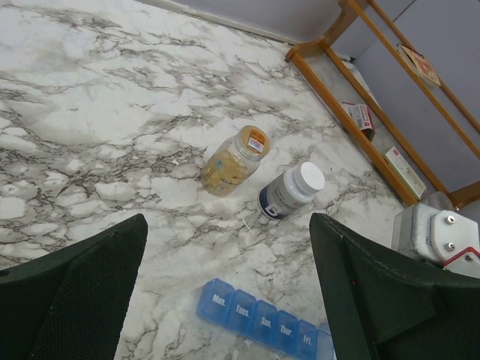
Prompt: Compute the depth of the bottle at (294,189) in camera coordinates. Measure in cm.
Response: 35.6

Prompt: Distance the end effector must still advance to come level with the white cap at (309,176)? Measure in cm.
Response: 14.9

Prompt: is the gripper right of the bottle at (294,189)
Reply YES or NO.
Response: NO

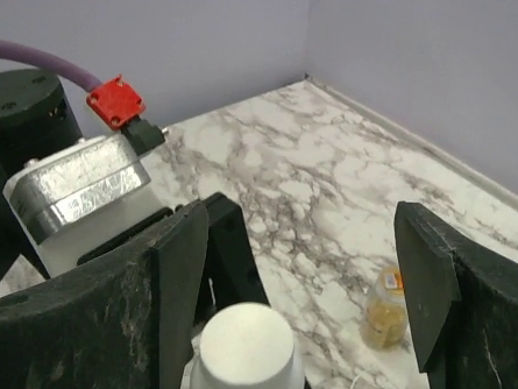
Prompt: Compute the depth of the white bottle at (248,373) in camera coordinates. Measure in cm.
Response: 17.7

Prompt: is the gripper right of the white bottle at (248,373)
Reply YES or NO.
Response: YES

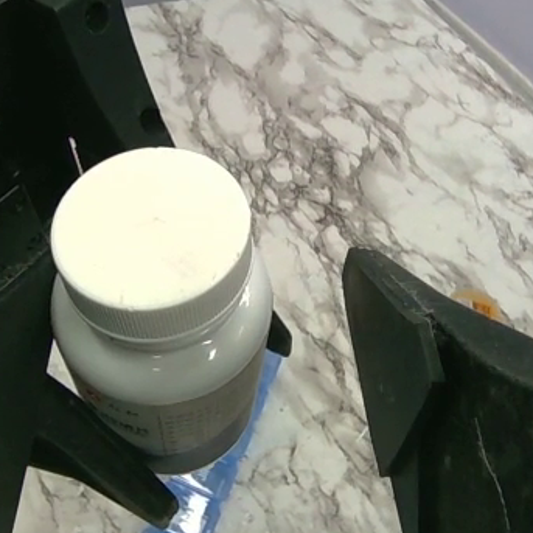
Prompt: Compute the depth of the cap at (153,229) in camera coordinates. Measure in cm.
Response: 11.7

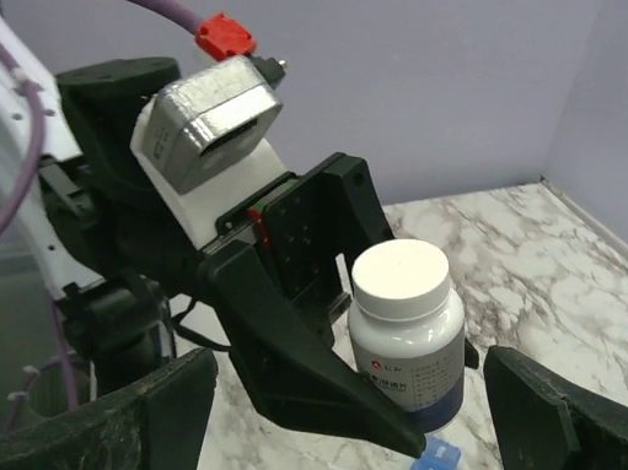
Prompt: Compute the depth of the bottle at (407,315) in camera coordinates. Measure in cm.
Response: 18.2

